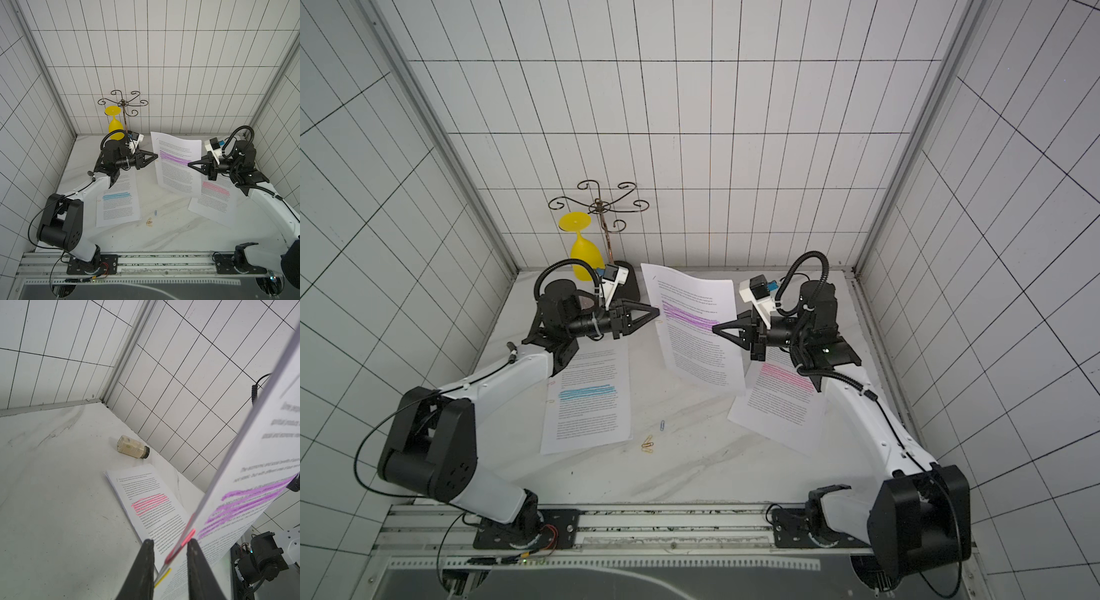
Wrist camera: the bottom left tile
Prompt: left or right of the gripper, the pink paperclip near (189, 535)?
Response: Looks like right.

